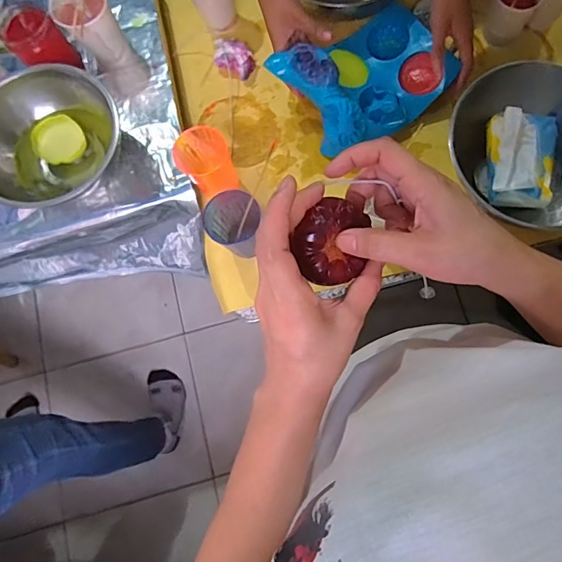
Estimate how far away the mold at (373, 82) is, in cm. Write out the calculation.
Opposite edges: (264, 63), (460, 70)
Actual span ≈ 29.0 cm
Span in pixels = √((460 − 264)² + (70 − 63)²) = 196 px
Focal length ≈ 440 px
Depth = focal length × actual span ÷ span in pixels = 440 × 29.0 ÷ 196 = 65.1 cm
